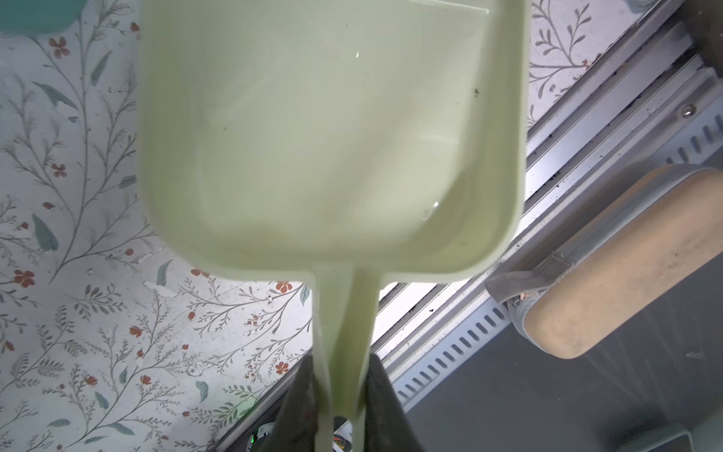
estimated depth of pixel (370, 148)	10.4 centimetres
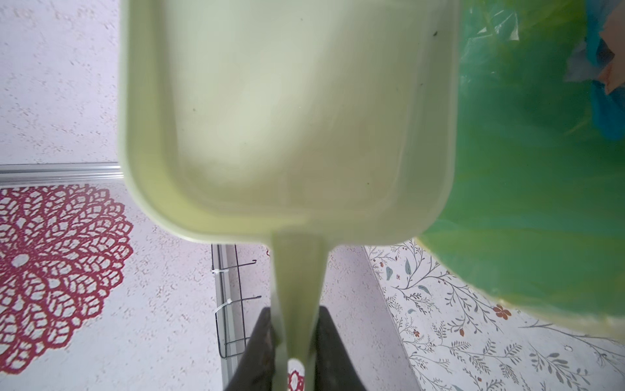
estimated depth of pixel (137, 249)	50.1 centimetres
